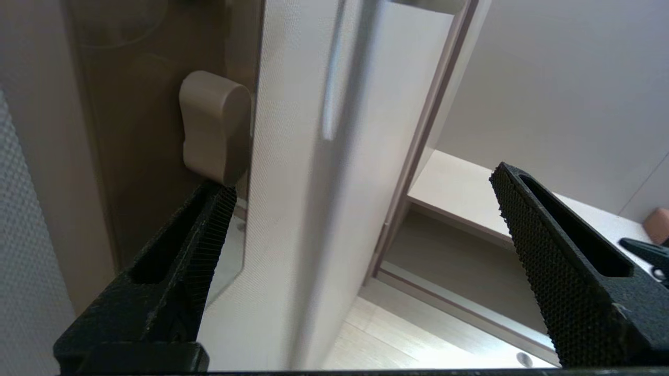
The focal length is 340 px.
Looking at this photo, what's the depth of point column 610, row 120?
1078 millimeters

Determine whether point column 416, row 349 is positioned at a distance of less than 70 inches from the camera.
yep

